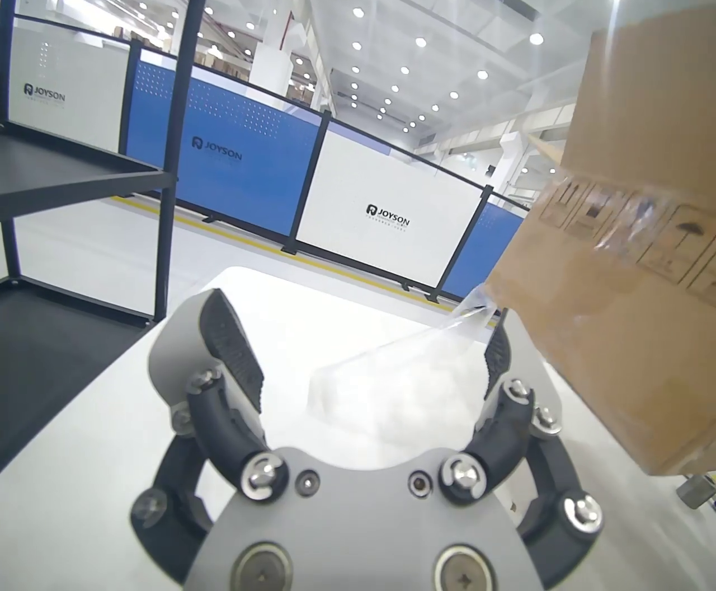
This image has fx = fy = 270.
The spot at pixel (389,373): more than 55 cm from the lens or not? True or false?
false
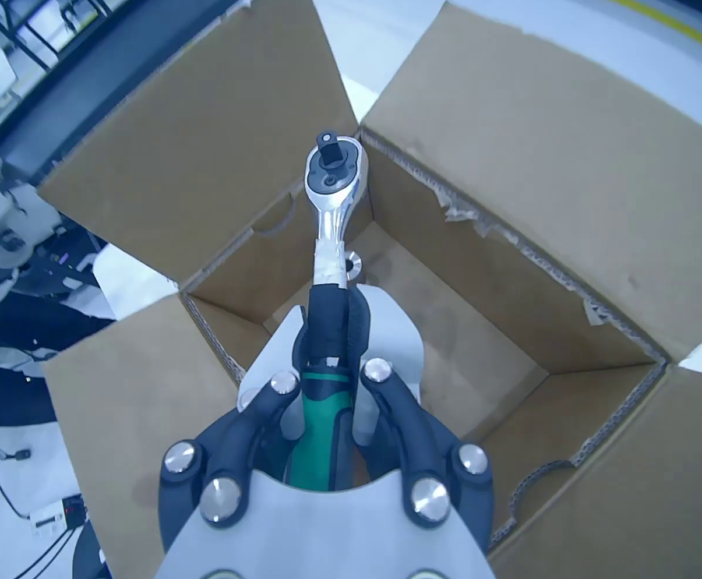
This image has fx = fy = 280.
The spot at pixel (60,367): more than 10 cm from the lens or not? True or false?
true
